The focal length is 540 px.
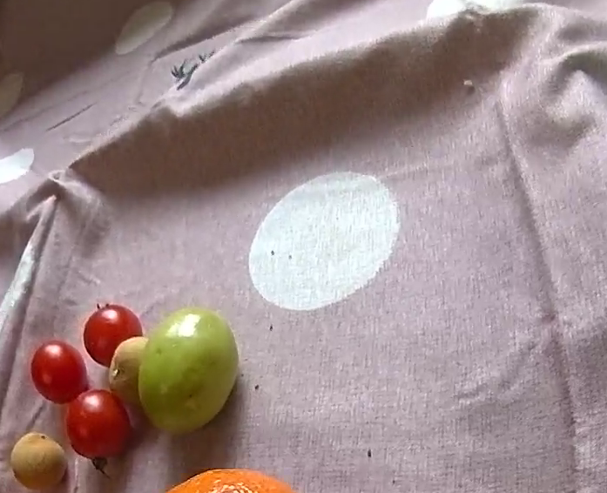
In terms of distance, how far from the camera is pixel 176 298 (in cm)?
24.1

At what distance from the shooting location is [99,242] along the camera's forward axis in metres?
0.284

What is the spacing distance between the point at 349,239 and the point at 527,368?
0.093m

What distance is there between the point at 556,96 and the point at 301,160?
0.399ft

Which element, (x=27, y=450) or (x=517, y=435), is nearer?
(x=517, y=435)

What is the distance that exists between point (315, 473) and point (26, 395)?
0.504 ft

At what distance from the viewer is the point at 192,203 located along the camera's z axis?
275mm

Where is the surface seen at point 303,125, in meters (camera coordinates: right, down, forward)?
(0.001, -0.058, 0.253)

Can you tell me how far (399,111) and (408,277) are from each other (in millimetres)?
83

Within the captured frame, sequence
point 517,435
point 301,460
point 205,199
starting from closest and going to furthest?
point 517,435 → point 301,460 → point 205,199

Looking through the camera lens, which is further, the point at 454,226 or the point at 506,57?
the point at 506,57

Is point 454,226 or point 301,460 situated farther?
point 454,226

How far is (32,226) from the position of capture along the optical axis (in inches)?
11.28

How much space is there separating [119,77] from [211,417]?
13.22 inches

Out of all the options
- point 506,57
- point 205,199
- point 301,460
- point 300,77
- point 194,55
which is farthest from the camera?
point 194,55

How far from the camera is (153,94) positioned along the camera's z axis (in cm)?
36.9

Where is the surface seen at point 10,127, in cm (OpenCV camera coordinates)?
(-28.2, -13.7, 47.8)

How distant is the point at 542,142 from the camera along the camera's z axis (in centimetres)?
17.4

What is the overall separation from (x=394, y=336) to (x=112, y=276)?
16.1 centimetres

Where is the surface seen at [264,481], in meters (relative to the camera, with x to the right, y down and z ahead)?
(-0.008, 0.051, 0.110)

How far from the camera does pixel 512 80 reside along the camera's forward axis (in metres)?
0.203

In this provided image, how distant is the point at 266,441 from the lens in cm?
17.7

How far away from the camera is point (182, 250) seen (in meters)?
0.258
